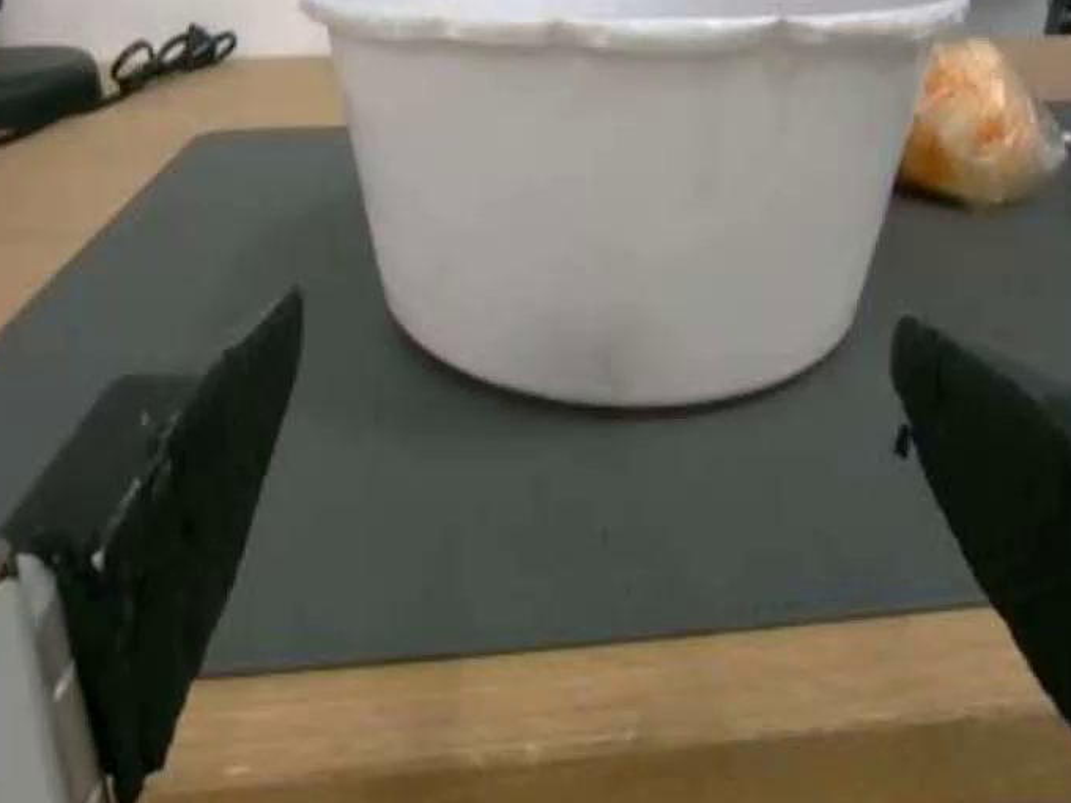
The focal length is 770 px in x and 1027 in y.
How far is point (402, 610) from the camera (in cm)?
18.8
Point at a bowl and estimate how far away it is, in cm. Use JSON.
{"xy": [632, 162], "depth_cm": 20.8}
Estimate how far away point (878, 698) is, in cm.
16.7
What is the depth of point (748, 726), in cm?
16.2
